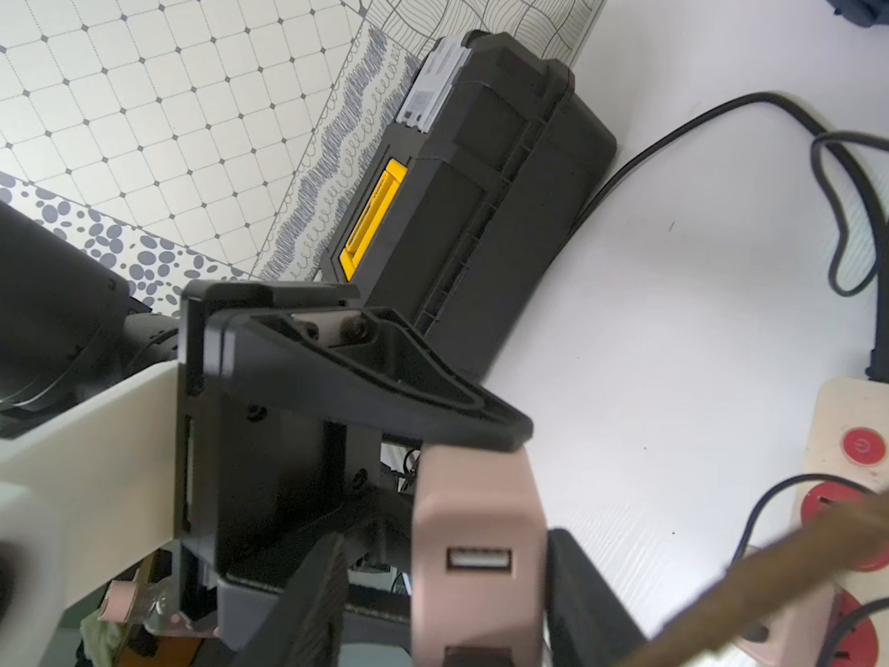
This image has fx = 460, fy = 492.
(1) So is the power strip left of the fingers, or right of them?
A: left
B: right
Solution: B
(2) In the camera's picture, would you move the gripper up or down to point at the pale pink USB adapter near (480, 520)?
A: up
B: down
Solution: A
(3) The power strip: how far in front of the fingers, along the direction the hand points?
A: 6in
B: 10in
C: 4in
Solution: C
